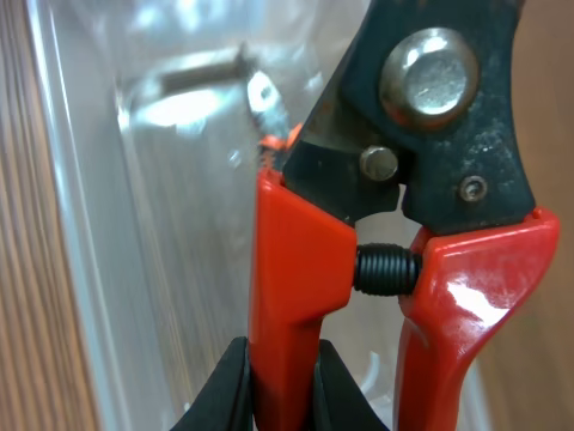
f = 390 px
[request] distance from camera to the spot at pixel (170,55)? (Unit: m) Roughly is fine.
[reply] About 0.30 metres.
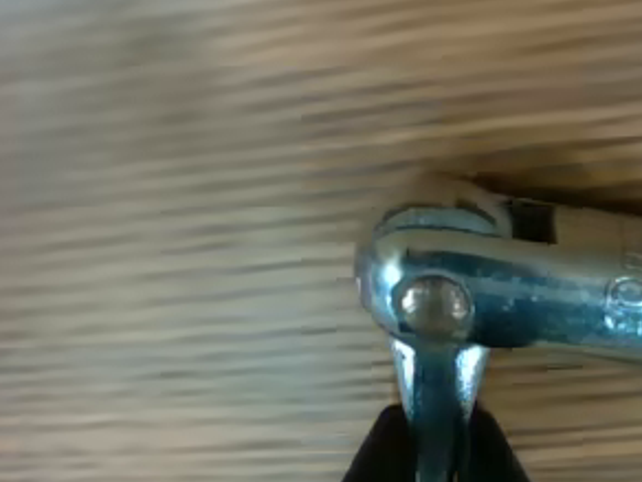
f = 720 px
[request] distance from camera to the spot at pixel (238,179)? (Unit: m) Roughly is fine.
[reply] About 0.09 metres.
